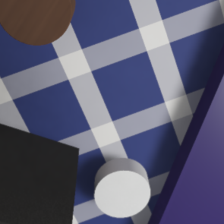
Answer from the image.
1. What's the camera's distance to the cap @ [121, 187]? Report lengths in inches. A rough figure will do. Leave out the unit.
9
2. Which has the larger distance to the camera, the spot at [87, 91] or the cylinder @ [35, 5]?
spot at [87, 91]
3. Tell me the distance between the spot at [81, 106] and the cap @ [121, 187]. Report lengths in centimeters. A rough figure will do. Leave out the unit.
5
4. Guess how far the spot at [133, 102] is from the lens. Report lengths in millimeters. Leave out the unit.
223
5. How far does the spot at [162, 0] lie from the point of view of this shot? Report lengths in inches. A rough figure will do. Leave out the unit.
8
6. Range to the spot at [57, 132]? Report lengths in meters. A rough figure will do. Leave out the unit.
0.23
